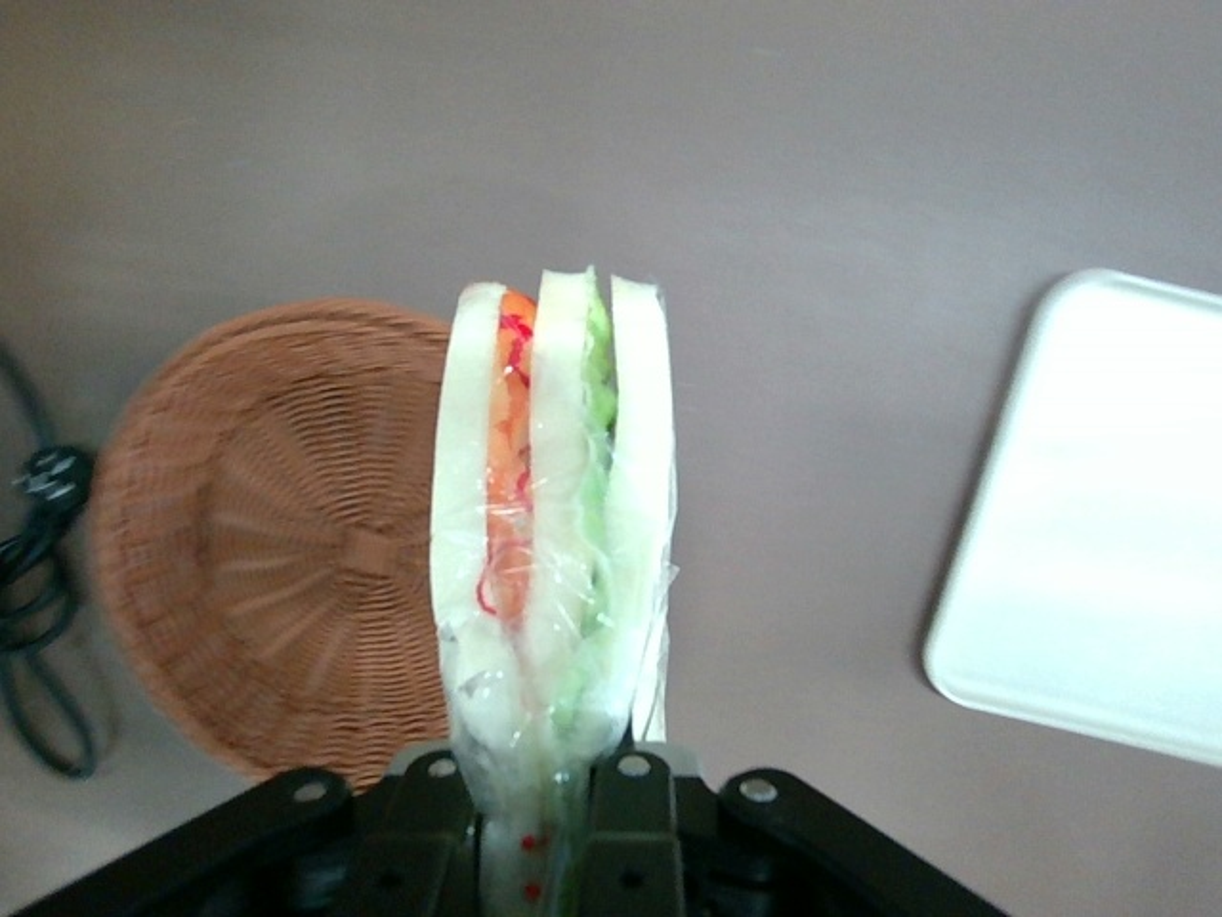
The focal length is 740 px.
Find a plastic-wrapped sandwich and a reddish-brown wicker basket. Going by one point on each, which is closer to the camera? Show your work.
Plastic-wrapped sandwich: at (554, 476), depth ≈ 13.2 cm
Reddish-brown wicker basket: at (260, 526), depth ≈ 45.4 cm
Compare the depths: 13.2 < 45.4
Closer: plastic-wrapped sandwich
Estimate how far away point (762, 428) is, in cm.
44.0
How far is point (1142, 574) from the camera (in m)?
0.447
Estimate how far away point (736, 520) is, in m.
0.452
